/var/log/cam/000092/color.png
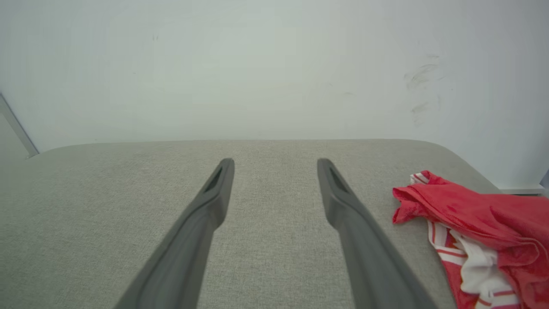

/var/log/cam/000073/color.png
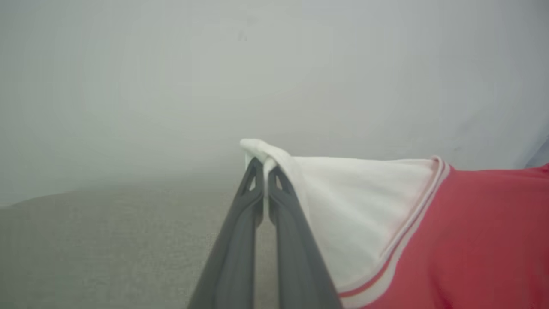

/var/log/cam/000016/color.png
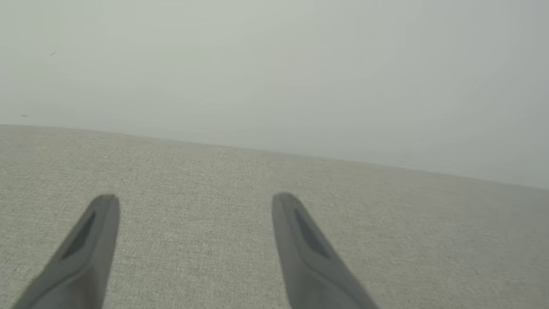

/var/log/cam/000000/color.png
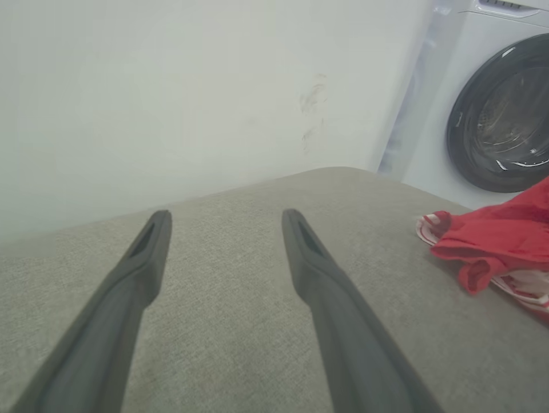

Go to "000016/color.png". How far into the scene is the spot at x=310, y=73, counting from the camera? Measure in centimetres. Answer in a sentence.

From where the picture was taken, the spot at x=310, y=73 is about 60.4 cm away.

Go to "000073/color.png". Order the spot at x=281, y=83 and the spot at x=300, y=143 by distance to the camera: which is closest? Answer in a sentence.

When the spot at x=281, y=83 and the spot at x=300, y=143 are compared by distance to the camera, the closer is the spot at x=281, y=83.

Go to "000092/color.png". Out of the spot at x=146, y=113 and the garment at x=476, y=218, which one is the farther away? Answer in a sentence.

Of the spot at x=146, y=113 and the garment at x=476, y=218, the camera is farther from the spot at x=146, y=113.

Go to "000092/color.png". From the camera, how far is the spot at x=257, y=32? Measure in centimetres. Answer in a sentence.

Relative to the camera, the spot at x=257, y=32 sits at a depth of 55.7 cm.

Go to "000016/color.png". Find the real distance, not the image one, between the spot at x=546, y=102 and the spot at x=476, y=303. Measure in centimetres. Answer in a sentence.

Going straight from the spot at x=546, y=102 to the spot at x=476, y=303 covers 49.2 cm.

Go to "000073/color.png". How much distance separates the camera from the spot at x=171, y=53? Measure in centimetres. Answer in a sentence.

The spot at x=171, y=53 lies at roughly 40.1 cm from the camera.

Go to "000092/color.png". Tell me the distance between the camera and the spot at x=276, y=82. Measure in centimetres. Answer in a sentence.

From the look of it, the spot at x=276, y=82 is 61.3 cm from the camera.

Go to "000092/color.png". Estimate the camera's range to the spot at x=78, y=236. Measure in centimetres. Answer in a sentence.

The camera's distance to the spot at x=78, y=236 comes out to 27.5 cm.

